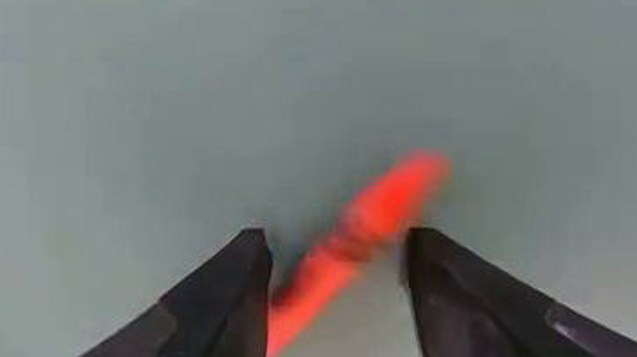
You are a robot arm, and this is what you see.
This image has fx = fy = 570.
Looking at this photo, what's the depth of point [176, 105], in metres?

Roughly 0.101 m from the viewpoint.

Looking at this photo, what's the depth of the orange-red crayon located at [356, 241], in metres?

Roughly 0.105 m from the viewpoint.

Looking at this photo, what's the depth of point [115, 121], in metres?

Roughly 0.103 m from the viewpoint.

